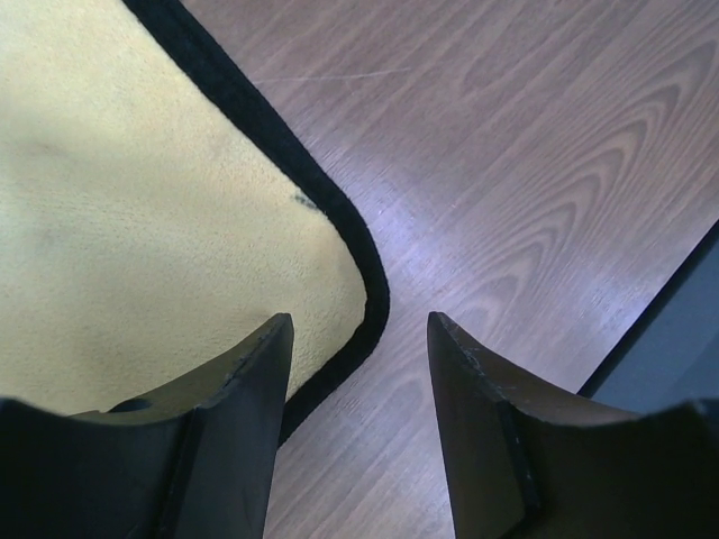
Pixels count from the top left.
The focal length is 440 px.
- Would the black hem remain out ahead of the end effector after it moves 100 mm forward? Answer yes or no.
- No
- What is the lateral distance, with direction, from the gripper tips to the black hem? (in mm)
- Something like 62 mm to the left.
